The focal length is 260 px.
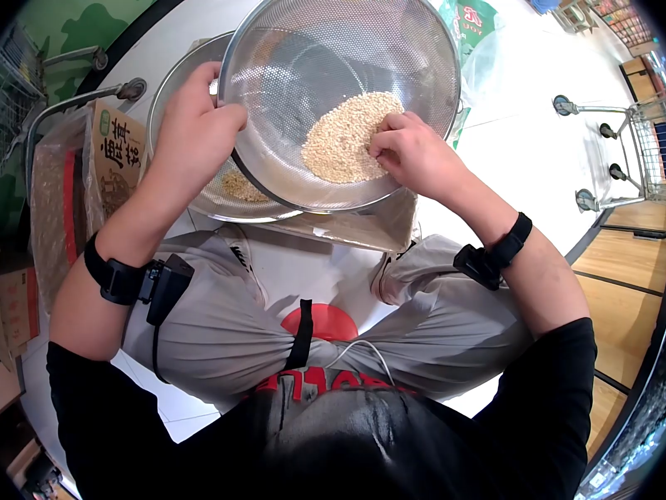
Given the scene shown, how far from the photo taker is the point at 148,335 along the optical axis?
0.686ft

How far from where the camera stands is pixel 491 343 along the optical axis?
0.274 metres

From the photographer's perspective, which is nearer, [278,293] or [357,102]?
[357,102]

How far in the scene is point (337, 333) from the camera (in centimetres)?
69.1

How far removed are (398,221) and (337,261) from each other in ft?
1.087

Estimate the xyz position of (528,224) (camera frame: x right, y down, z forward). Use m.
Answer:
(0.219, -0.029, 0.223)

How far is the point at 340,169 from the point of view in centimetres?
33.8

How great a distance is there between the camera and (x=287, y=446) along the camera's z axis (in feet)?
0.561

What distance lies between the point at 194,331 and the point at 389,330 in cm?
31.7

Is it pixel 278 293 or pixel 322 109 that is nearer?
pixel 322 109

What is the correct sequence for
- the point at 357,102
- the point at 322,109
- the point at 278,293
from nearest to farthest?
the point at 357,102, the point at 322,109, the point at 278,293

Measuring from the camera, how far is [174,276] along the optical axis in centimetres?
19.4

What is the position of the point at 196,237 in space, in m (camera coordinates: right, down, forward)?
(-0.300, -0.028, 0.505)

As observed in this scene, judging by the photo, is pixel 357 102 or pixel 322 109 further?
pixel 322 109

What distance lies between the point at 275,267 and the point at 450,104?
622 mm

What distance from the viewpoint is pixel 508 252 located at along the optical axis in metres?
0.223

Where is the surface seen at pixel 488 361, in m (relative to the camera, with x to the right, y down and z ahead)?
(0.215, 0.153, 0.280)

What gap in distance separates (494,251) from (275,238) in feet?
1.959

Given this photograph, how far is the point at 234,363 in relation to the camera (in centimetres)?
31.2

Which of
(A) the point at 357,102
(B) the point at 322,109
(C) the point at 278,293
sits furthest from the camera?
(C) the point at 278,293

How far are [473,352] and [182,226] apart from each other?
2.495ft

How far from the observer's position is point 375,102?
30.6 centimetres

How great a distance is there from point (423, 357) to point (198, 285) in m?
0.332
